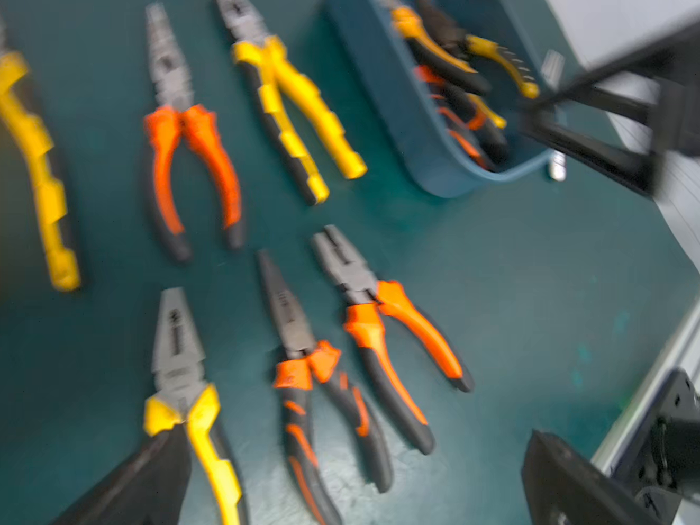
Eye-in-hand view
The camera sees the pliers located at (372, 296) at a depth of 25.5cm.
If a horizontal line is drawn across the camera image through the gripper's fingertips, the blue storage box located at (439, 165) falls above it.
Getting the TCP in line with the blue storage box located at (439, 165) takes 6.4cm to the right and 1.8cm up.
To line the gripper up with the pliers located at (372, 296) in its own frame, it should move 1.1cm to the right and 5.4cm down.
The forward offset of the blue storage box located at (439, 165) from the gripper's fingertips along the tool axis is 21.6cm.
